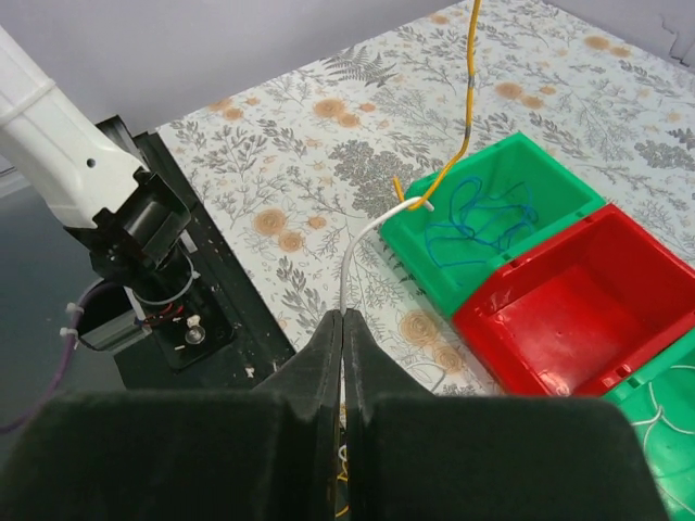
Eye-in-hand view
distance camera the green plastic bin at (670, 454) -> 34.6cm.
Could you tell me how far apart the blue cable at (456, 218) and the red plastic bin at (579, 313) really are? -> The distance is about 16.0cm.
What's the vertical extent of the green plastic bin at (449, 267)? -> It's 7.9cm tall.
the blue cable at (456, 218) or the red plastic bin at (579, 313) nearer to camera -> That would be the red plastic bin.
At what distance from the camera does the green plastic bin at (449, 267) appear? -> 45.6cm from the camera.
